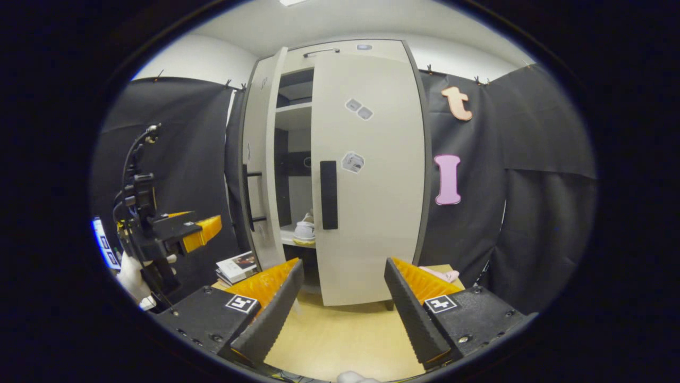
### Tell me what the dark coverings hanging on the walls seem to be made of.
black fabric

### How far is the spot at (305, 230) from the spot at (451, 185)?
roughly 0.879 metres

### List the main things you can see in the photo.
cabinet, black curtains, two wall letters, gripper jaws, another gripper, stack of books or magazines

### The spot at (252, 270) or the spot at (230, 212): which one is farther away from the camera?
The spot at (230, 212) is the more distant one.

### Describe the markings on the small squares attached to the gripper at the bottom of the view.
black-and-white square fiducial-style patterns

### How far back from the lens is the spot at (305, 230)?
That's 0.465 metres.

